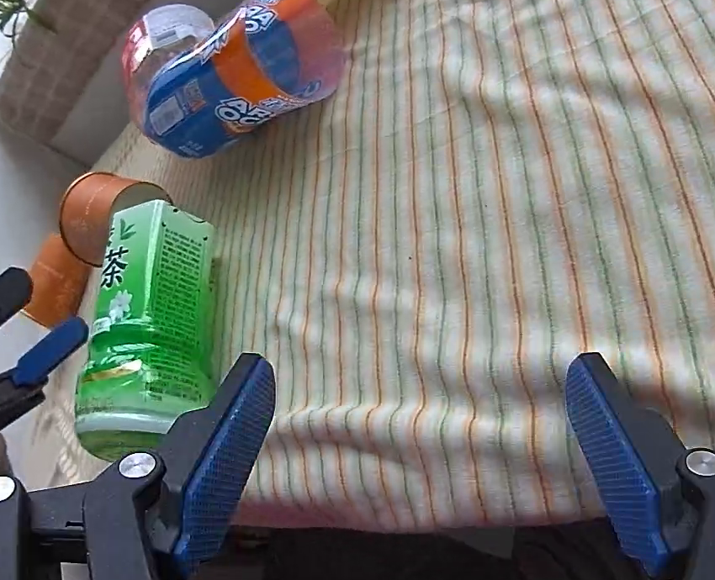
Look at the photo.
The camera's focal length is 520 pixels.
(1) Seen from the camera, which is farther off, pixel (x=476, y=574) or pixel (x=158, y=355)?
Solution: pixel (x=476, y=574)
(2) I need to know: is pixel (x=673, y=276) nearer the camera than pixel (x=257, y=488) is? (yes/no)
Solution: Yes
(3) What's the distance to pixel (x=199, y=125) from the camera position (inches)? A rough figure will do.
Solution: 10
